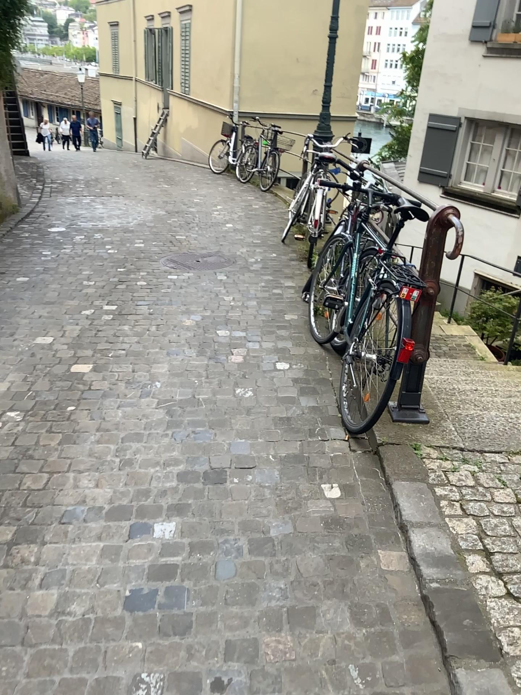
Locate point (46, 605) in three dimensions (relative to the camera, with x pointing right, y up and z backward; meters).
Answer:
(-0.63, -0.79, -1.71)

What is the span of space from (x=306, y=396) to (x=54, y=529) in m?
1.39

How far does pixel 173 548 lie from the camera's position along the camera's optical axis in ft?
6.29

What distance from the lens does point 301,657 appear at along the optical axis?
155 cm

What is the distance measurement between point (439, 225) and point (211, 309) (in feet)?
7.06

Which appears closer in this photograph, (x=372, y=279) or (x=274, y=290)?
(x=372, y=279)

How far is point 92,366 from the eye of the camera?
323cm

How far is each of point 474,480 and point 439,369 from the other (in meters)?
1.77

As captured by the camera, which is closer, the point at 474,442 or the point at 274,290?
the point at 474,442

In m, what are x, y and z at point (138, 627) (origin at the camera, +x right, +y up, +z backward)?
(-0.34, -0.82, -1.64)

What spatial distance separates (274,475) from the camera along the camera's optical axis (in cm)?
231

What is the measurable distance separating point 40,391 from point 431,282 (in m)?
1.99

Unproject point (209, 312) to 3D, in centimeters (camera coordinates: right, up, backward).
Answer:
(-36, 20, -411)

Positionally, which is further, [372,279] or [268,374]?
[268,374]

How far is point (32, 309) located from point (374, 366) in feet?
8.47

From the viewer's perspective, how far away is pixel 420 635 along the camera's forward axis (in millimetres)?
1613

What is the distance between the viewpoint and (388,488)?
7.26 ft

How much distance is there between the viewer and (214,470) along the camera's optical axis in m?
2.34

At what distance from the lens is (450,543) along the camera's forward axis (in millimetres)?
1911

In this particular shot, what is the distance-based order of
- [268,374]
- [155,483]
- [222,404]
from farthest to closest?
[268,374] > [222,404] > [155,483]

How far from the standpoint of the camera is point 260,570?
184 cm

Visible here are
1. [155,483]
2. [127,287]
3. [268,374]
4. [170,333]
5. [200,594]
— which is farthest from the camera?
[127,287]

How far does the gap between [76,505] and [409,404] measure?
153cm
